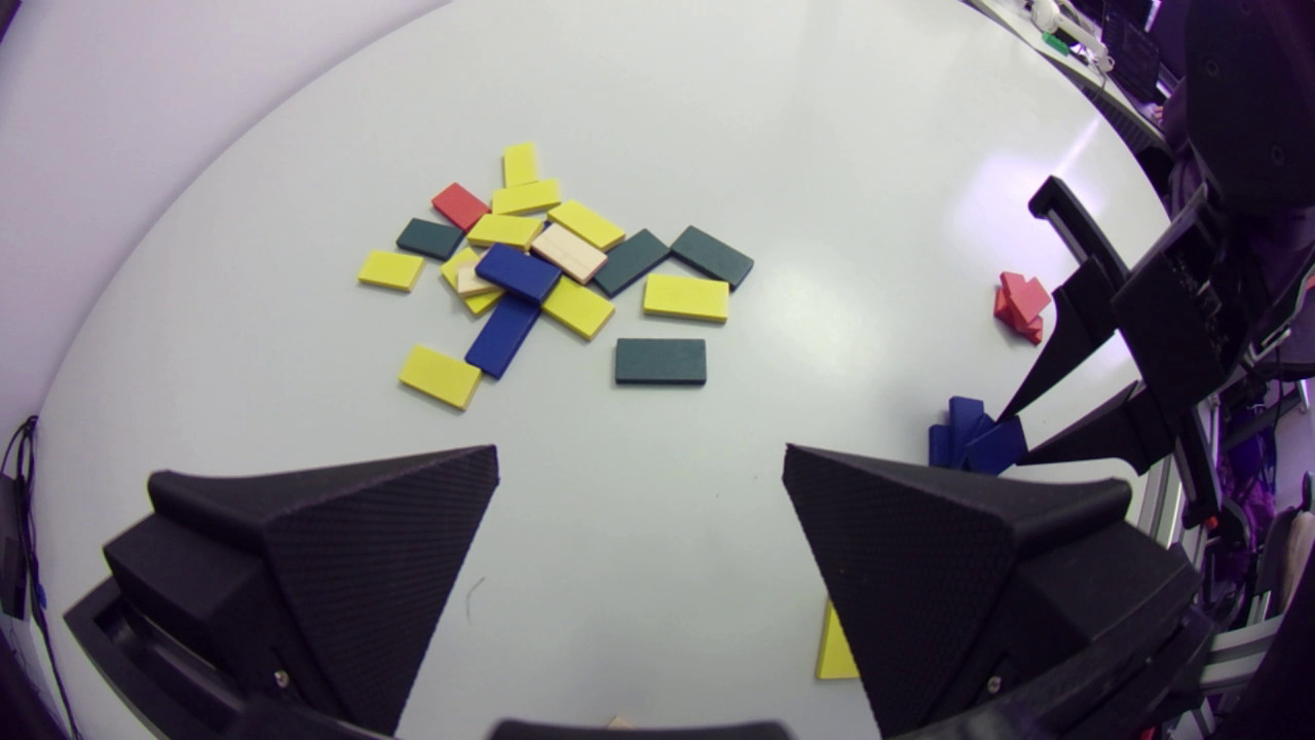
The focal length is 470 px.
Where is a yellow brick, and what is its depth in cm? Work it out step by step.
Position in the image: (678, 296)
Opposite edges: (644, 292), (728, 302)
Size in pixels = √((728 − 644)² + (302 − 292)²) = 85 px
Physical size ≈ 4.2 cm
Distance = focal length × physical size ÷ size in pixels = 470 × 4.2 ÷ 85 = 23.2 cm
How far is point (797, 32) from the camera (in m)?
0.386
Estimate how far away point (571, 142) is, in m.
0.296
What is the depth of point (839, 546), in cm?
8.2
